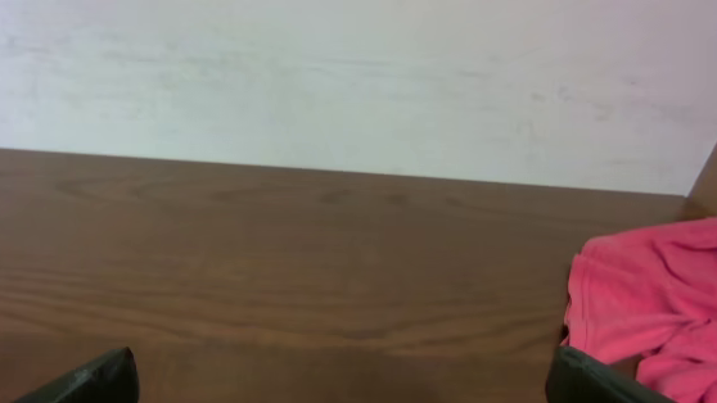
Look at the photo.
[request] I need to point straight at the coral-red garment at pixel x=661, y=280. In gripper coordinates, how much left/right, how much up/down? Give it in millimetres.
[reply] right: 317; down: 145
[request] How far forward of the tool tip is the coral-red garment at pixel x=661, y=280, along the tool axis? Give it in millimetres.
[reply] 282
